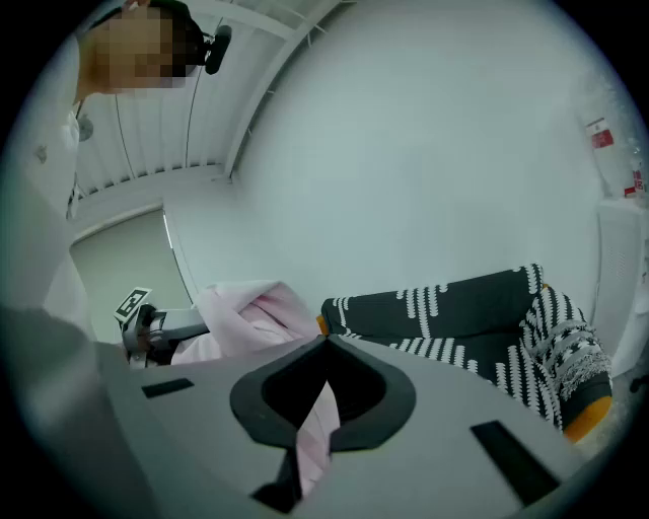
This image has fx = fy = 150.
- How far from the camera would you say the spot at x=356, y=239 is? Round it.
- 104 cm
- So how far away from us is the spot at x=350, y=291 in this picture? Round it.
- 120 cm
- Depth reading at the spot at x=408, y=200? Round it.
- 75 cm
